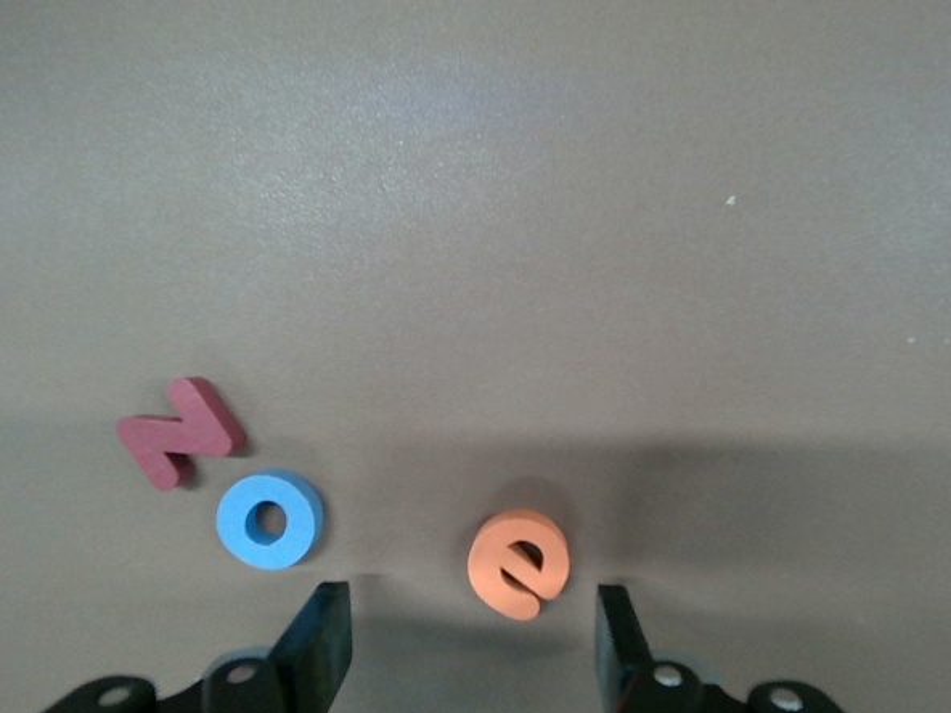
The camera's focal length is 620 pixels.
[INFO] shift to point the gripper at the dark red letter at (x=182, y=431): Left: 7.4 centimetres, up: 4.9 centimetres.
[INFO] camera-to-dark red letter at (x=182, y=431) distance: 15.7 centimetres.
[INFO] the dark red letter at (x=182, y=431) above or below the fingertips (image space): Above.
